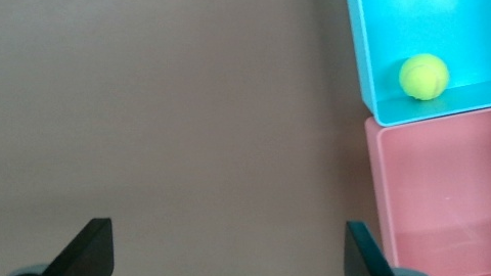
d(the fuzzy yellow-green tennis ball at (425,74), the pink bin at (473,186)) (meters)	0.228
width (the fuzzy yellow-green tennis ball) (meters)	0.066
